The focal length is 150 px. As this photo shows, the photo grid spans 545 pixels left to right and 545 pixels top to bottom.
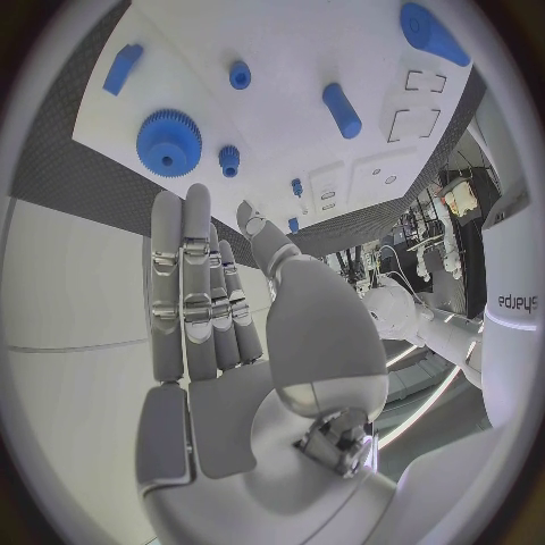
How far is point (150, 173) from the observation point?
0.421 ft

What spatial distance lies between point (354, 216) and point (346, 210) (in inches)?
2.52

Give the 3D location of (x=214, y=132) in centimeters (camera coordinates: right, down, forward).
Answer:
(-5.0, -10.6, 11.6)

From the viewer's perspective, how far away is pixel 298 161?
0.171 m

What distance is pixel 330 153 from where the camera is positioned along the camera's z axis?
162mm

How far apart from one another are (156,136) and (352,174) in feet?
0.811

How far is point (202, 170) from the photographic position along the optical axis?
0.155 metres

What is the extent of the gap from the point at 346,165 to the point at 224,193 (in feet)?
0.583

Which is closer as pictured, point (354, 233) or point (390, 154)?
point (390, 154)

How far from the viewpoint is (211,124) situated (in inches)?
4.24

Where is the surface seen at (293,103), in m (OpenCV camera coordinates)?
(0.023, -0.119, 0.102)

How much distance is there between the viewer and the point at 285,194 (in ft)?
0.757

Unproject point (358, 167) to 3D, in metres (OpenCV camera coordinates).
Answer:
(0.132, -0.123, 0.178)

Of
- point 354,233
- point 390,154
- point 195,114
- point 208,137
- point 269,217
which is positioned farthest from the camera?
point 354,233

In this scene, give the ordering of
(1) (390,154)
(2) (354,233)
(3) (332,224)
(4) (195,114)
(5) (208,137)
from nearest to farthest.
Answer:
(4) (195,114) → (5) (208,137) → (1) (390,154) → (3) (332,224) → (2) (354,233)

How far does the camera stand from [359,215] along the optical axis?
0.339 metres

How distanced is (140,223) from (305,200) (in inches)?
11.38

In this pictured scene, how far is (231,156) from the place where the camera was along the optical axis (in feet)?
0.445

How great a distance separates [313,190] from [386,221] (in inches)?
14.49

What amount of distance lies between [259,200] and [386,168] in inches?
8.44

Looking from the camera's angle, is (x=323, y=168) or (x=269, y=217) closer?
(x=323, y=168)

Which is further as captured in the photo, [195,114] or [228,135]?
[228,135]

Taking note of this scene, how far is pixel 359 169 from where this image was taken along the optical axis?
0.598ft
